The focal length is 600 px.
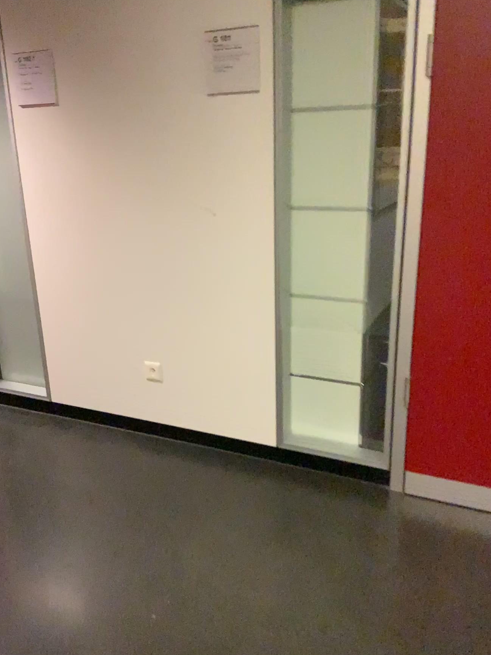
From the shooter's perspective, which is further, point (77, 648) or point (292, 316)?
point (292, 316)

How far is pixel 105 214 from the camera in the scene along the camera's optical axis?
2.58m

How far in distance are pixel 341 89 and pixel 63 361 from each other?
1.79 m

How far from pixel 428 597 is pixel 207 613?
0.67 meters

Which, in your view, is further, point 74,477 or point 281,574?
point 74,477

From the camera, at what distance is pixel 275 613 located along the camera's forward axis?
5.85 feet

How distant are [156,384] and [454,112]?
1645mm

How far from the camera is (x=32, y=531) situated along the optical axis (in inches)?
85.7

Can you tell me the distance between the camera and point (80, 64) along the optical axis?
2423 millimetres

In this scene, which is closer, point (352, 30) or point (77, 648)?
point (77, 648)

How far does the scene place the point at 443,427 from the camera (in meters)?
2.23

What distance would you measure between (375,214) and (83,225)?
127 cm

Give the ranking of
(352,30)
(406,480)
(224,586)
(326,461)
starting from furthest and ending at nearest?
(326,461) > (406,480) > (352,30) > (224,586)

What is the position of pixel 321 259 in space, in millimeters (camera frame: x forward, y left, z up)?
(2355, -295, 264)

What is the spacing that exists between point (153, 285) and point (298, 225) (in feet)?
2.23

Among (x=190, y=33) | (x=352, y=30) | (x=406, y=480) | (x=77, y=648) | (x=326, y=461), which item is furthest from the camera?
(x=326, y=461)

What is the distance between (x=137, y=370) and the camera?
277 cm

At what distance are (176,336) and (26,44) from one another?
1.37 metres

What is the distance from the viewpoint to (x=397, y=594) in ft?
6.07

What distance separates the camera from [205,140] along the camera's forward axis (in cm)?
229

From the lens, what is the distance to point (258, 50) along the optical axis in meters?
2.10

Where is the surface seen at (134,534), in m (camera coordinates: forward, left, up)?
(2.15, 0.40, -0.74)

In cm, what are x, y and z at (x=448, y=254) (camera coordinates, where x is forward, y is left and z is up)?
(204, -68, 25)
